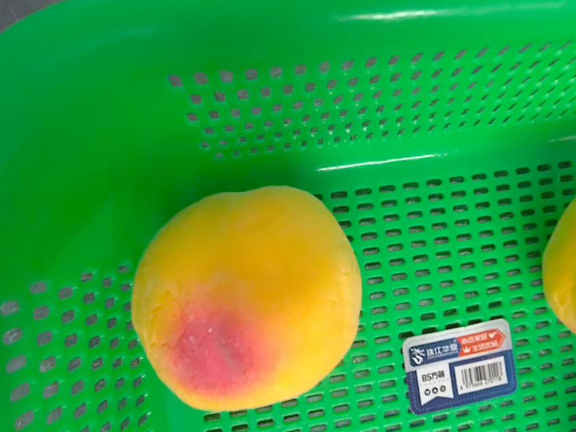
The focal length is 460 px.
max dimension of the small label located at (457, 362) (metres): 0.054
